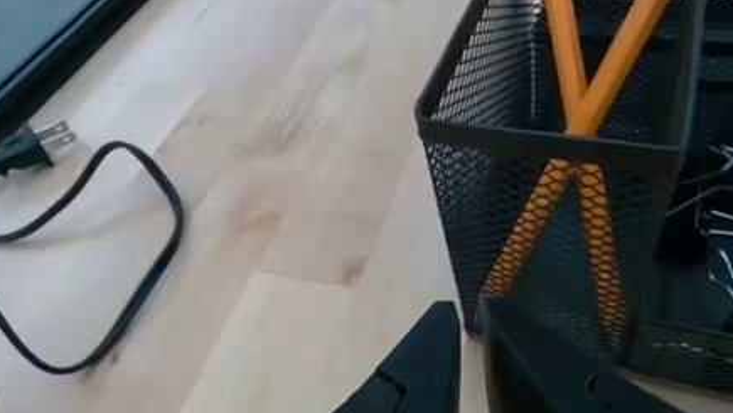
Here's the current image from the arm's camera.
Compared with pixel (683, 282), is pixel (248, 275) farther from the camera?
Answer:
Yep.
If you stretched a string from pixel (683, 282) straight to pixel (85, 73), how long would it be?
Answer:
Approximately 14.6 inches.
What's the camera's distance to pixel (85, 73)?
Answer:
Approximately 14.8 inches.
